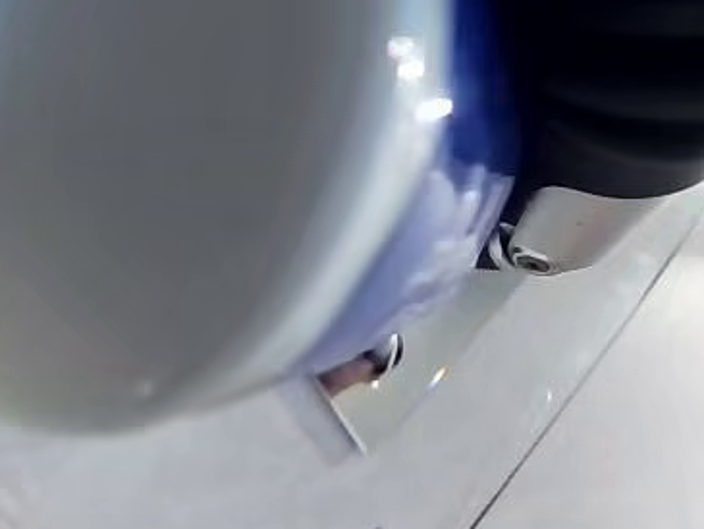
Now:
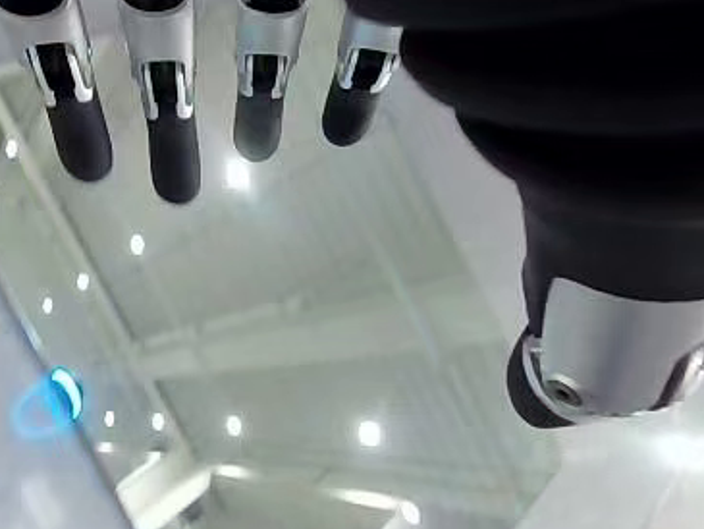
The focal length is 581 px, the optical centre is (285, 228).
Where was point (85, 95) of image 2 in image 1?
moved
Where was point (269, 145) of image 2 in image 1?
moved
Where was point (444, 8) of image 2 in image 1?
on the gripper
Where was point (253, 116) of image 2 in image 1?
moved
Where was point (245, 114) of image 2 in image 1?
moved
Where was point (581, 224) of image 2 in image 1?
on the gripper
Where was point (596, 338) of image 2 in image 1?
on the gripper
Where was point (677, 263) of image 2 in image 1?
on the gripper
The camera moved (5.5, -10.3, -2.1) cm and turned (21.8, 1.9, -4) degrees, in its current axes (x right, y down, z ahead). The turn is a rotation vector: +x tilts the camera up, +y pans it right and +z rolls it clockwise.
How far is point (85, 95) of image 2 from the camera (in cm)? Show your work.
Same point in image 1: it moved, so can't triangulate
Depth ≈ 15.2 cm
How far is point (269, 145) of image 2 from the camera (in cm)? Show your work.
Same point in image 1: it moved, so can't triangulate
Depth ≈ 18.6 cm
